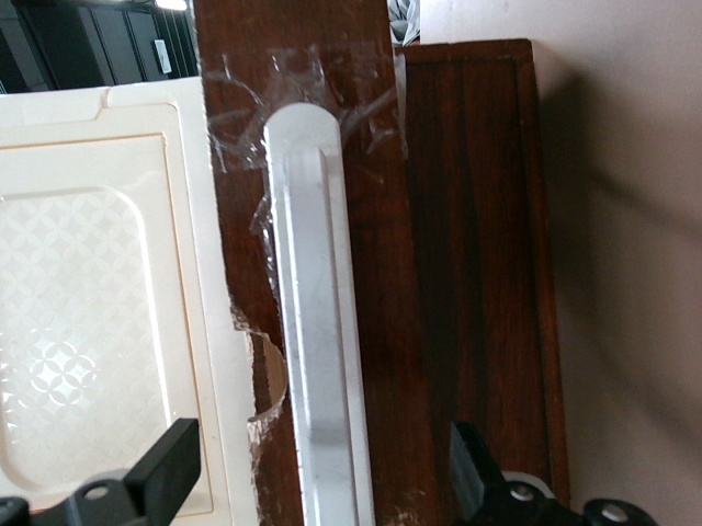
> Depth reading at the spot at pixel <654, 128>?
7.6 in from the camera.
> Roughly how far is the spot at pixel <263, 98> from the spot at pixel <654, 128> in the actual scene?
Estimated: 6.9 in.
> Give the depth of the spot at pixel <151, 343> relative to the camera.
Somewhere near 11.6 in.
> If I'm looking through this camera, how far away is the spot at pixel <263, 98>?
Approximately 6.8 in.
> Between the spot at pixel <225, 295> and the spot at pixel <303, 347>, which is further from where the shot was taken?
The spot at pixel <225, 295> lies farther out.
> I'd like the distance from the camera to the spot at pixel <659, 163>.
7.5 in.
